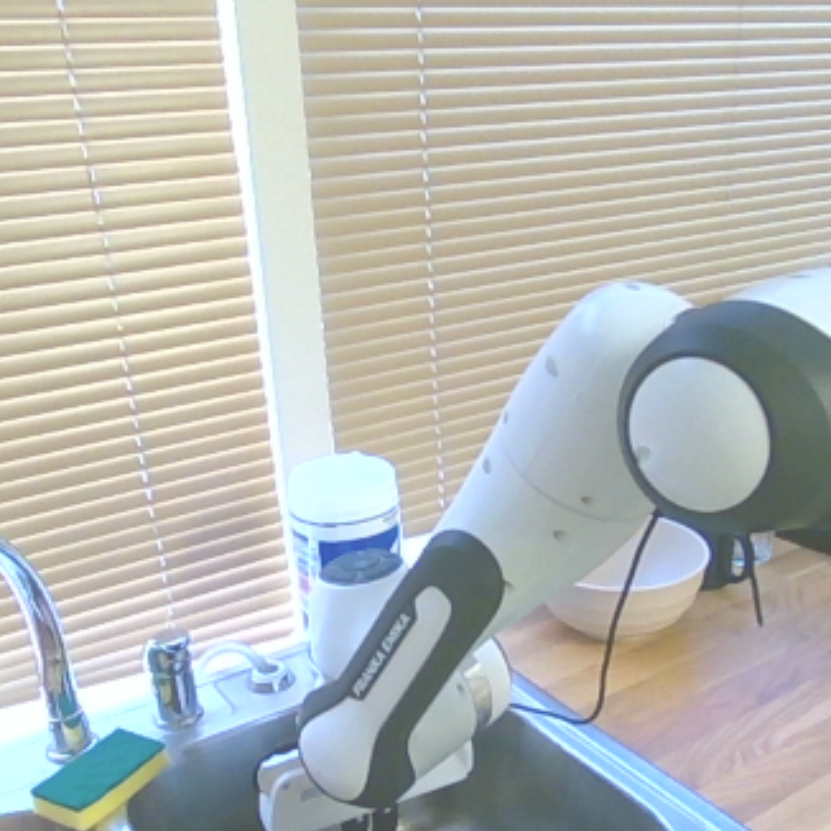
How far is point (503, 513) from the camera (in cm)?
59.8
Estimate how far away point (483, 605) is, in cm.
60.1
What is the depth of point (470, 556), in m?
0.598
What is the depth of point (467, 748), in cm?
91.8
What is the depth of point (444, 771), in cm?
92.4
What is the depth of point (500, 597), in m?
0.602
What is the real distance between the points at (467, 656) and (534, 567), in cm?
7.7
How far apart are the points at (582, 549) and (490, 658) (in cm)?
19.4
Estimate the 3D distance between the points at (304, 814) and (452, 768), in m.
0.145
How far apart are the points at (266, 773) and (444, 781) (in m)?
0.175
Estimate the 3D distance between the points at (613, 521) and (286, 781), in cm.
40.7
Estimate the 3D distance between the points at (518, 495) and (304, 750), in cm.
26.3
